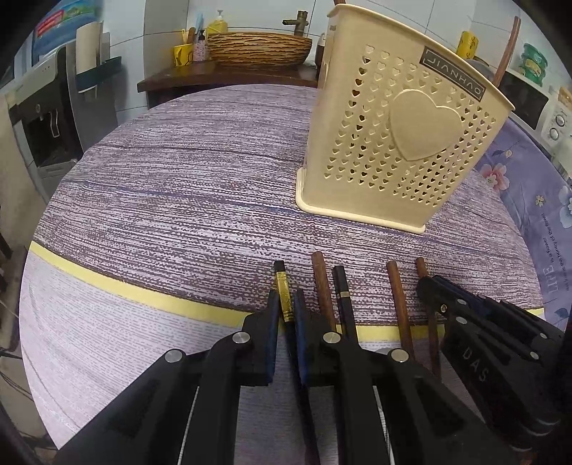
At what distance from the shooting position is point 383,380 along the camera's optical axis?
61 mm

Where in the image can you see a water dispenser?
(39, 118)

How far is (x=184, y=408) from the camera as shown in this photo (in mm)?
50

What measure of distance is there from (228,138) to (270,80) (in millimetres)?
461

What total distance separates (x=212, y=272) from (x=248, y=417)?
3.55 inches

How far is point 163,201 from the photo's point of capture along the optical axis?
0.161 m

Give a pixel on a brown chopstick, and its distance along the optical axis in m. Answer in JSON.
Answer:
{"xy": [322, 286], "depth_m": 0.133}

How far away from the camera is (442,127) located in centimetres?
9.9

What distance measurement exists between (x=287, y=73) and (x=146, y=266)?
0.696m

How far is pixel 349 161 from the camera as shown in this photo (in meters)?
0.137

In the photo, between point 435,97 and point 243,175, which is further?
point 243,175

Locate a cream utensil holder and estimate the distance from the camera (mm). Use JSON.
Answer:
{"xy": [393, 143], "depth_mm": 119}

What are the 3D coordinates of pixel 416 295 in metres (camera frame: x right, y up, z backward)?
(0.100, -0.042, -0.144)

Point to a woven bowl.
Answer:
(259, 46)

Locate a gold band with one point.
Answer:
(281, 286)

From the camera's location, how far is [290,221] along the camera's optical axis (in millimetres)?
167

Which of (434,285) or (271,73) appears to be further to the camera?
(271,73)

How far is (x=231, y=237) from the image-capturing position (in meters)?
0.150

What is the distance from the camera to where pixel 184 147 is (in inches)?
8.30

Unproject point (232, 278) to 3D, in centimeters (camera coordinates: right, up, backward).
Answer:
(-3.3, -2.4, -13.3)

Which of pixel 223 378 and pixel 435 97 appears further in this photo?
pixel 435 97

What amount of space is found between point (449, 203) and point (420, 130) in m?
0.187

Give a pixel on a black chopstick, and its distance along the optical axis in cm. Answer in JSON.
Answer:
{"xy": [343, 296], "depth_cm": 13.0}
